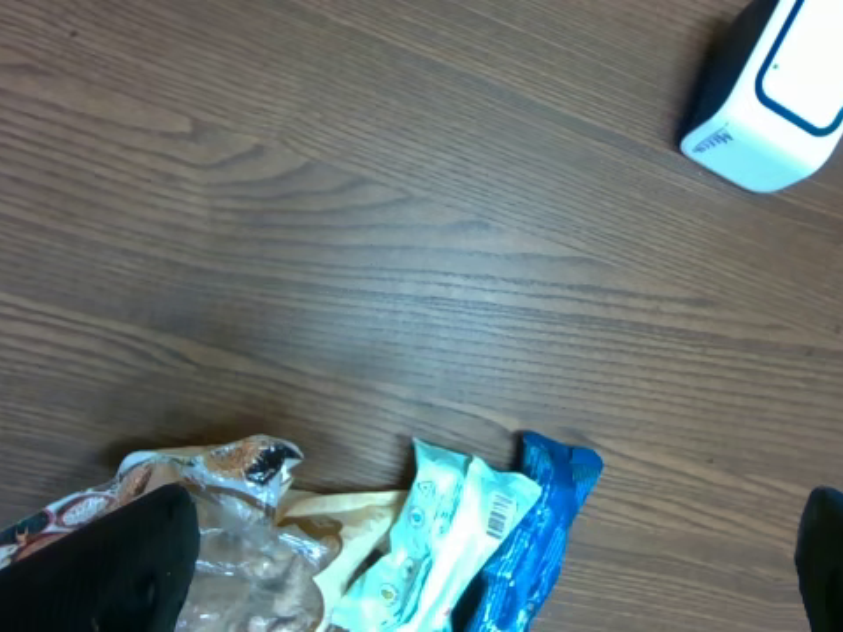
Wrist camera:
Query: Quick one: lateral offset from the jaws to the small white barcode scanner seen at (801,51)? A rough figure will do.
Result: right: 201 mm
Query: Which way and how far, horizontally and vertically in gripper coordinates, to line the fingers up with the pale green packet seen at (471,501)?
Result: left: 10 mm, down: 166 mm
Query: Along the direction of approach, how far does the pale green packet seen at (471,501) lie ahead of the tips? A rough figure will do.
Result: around 176 mm
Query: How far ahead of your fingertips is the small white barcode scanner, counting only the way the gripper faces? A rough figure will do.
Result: around 333 mm
